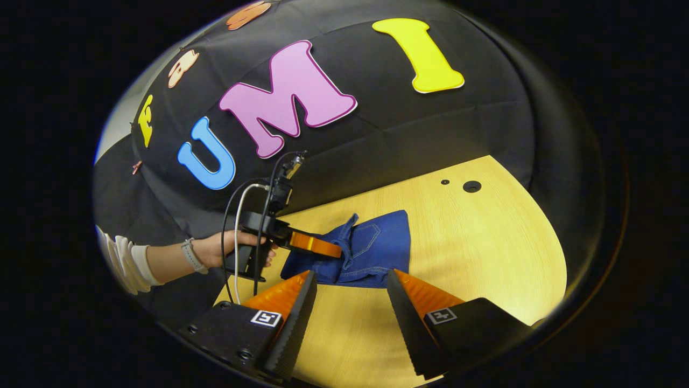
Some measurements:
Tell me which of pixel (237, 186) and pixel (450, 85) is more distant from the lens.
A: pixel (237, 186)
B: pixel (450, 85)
A: pixel (237, 186)
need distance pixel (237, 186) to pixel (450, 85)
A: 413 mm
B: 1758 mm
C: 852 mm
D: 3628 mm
C: 852 mm
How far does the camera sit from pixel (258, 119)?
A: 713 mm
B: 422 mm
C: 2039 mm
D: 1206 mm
B: 422 mm
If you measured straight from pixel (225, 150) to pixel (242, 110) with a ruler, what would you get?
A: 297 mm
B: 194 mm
B: 194 mm
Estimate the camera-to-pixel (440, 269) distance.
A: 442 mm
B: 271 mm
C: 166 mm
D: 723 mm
B: 271 mm
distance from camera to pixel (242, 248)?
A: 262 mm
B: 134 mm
A: 262 mm
